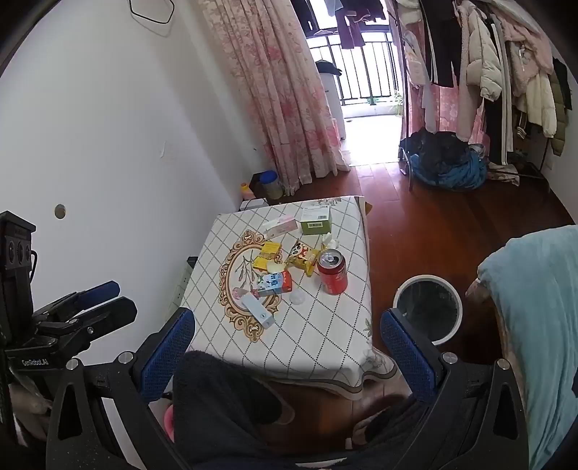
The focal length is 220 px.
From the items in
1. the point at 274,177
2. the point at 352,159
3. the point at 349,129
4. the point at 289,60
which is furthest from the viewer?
the point at 349,129

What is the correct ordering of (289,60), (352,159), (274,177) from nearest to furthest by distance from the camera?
1. (289,60)
2. (274,177)
3. (352,159)

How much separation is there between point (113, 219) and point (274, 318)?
63.1 centimetres

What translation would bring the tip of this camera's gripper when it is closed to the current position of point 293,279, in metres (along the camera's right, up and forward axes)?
(0.016, -0.052, 0.463)

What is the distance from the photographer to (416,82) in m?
0.835

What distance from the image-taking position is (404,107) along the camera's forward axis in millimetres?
1077

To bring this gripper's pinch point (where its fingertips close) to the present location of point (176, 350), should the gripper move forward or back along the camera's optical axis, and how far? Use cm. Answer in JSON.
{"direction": "back", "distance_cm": 4.4}

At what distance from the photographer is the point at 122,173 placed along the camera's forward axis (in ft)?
2.049

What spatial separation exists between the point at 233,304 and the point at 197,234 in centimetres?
60.0

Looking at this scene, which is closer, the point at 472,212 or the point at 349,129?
the point at 472,212

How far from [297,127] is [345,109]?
1.586 meters

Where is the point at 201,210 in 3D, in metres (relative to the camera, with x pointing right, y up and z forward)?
(-0.454, 0.186, 1.102)

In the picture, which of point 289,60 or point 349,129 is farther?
point 349,129

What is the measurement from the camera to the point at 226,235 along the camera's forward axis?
792 millimetres

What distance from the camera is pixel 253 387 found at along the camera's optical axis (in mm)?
496

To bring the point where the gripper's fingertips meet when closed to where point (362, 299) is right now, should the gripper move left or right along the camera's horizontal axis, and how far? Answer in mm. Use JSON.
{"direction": "right", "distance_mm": 175}

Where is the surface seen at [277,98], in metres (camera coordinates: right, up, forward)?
(-0.057, 0.856, 1.088)

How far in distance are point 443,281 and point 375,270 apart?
0.417 m

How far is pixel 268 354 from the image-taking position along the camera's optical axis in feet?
1.550

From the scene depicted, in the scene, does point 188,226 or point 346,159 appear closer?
point 188,226

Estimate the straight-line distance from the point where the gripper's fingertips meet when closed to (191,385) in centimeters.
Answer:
36.8

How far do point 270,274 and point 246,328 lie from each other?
15.4 cm

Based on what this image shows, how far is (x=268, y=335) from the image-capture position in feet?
1.661

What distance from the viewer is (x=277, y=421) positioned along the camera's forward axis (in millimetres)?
629

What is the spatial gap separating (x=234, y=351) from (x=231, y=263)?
0.945 feet

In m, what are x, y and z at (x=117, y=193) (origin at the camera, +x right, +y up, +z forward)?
(-0.604, 0.185, 0.606)

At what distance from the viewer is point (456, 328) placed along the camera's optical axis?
49.1 cm
